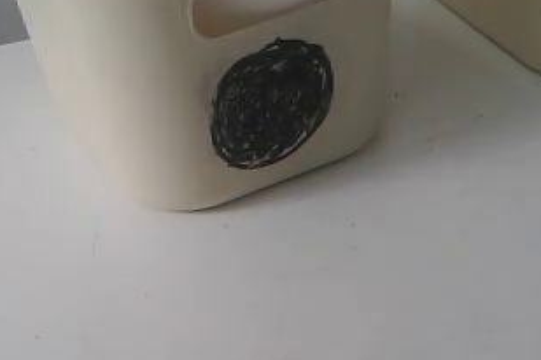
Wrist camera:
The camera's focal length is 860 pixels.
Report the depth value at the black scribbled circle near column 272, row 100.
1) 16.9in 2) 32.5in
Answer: 1
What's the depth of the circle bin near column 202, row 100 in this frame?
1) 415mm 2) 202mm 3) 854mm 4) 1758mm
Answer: 1
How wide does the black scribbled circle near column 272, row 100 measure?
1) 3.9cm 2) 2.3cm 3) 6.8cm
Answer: 3
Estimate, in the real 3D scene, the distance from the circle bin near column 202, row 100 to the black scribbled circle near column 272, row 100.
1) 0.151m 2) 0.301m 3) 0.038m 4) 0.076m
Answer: 3
